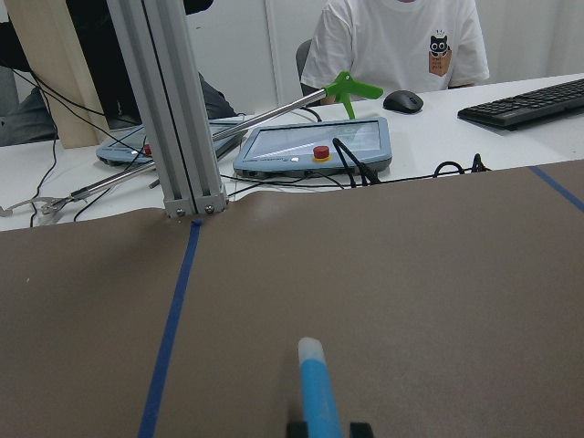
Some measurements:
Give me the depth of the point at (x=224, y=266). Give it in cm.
It's about 40.3 cm away.
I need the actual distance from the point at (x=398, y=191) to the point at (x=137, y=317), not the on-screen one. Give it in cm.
Close to 31.1 cm.
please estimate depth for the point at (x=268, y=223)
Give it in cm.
Depth: 46.1 cm.
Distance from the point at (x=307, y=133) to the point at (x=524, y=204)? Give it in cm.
Close to 54.7 cm.
